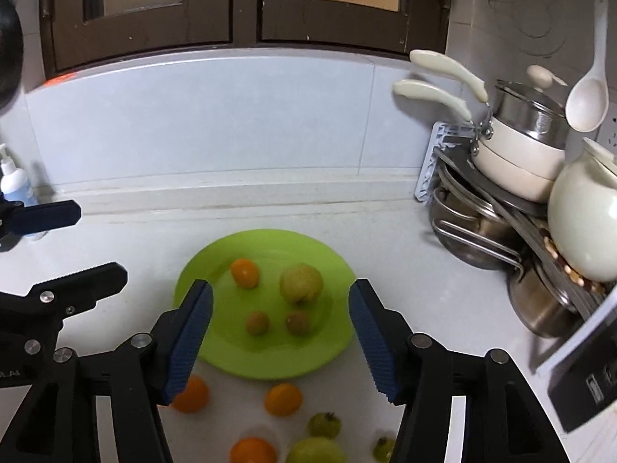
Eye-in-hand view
How much jaw opening does the yellow-green fruit seen at <301, 282> require (inches)? Leave out the unit. -> 1.9
How far from the round green plate seen at <272, 356> is the yellow-green fruit seen at <301, 282> (inches)? Leave out the unit. -> 3.4
Give me the depth of the round green plate. [inches] Leave out the unit. -> 10.5
